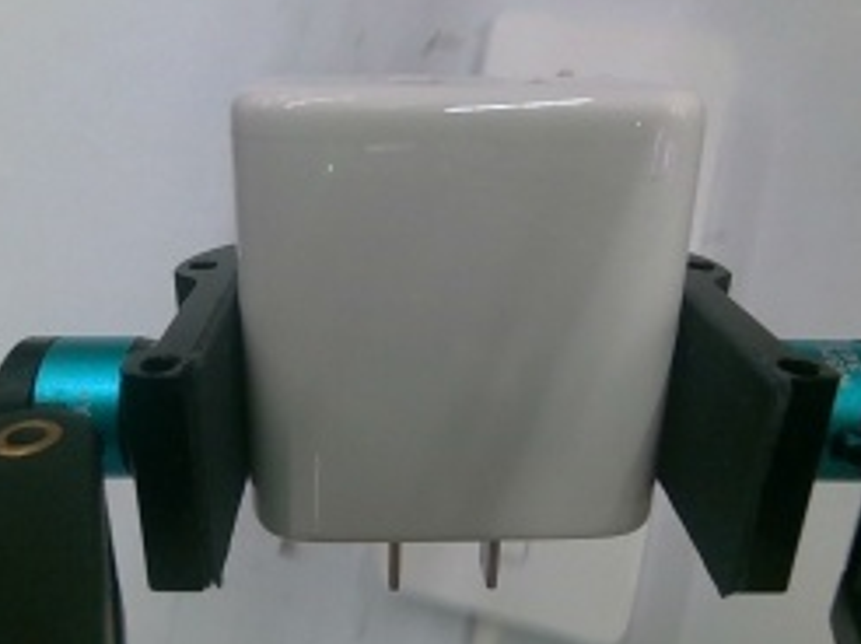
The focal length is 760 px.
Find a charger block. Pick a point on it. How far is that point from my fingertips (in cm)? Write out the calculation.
Where the fingertips would meet: pixel (439, 344), depth: about 11.4 cm
Charger block: pixel (463, 208), depth: about 8.1 cm
Forward = object depth - fingertip depth = 8.1 - 11.4 = -3.3 cm
Right of the fingertips: about 0.0 cm
Down from the fingertips: about -1.7 cm
Straight-line distance = sqrt(forward^2 + right^2 + down^2) = sqrt((-3.3)^2 + 0.0^2 + (-1.7)^2) = 3.7 cm
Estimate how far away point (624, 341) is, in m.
0.085
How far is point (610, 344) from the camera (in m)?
0.085
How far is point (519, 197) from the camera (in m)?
0.080
